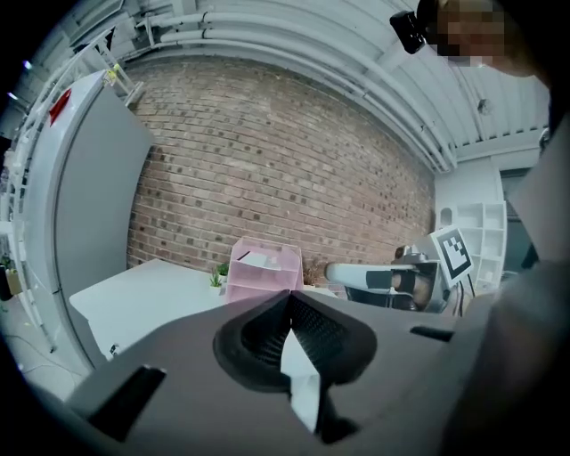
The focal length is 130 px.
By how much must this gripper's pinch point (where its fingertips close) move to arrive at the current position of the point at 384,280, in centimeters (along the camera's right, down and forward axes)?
(9.4, 0.3, 0.8)

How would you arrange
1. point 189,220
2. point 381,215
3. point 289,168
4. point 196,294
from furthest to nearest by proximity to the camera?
1. point 381,215
2. point 289,168
3. point 189,220
4. point 196,294

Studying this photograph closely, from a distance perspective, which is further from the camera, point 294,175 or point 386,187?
point 386,187

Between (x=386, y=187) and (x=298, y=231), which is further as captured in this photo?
(x=386, y=187)

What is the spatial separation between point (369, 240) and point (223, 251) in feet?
3.65

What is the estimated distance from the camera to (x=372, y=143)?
102.6 cm

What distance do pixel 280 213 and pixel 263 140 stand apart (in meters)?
0.49

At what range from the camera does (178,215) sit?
0.66 meters

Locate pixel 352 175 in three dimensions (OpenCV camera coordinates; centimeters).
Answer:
(51.5, -40.5, 96.3)

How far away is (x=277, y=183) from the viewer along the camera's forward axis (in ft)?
2.66

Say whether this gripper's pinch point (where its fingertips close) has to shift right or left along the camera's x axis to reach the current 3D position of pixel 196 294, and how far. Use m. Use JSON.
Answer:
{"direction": "left", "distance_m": 0.405}

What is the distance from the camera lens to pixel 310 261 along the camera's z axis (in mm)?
895

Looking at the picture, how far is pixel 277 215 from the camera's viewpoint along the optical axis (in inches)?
32.35

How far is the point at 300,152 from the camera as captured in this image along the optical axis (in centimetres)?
84.0

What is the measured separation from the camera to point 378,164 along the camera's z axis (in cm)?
104.7

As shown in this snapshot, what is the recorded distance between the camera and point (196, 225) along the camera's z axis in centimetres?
69.5

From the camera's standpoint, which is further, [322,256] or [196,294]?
[322,256]

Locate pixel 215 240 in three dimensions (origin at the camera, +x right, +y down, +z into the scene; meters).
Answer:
(-0.418, 0.085, 0.729)

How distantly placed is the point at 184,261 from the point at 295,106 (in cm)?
130.7

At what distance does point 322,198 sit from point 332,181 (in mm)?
155

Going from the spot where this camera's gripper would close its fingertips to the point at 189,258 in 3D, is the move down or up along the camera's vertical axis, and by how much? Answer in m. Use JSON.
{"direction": "down", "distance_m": 0.140}

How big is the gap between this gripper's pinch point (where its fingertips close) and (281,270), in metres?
0.34

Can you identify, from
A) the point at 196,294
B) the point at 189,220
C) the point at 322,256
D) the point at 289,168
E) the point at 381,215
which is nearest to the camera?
the point at 196,294

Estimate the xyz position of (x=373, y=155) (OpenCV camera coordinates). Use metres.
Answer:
(0.798, -0.654, 1.029)

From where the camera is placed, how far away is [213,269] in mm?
731

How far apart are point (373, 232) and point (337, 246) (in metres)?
0.40

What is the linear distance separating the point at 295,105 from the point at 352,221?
0.99 metres
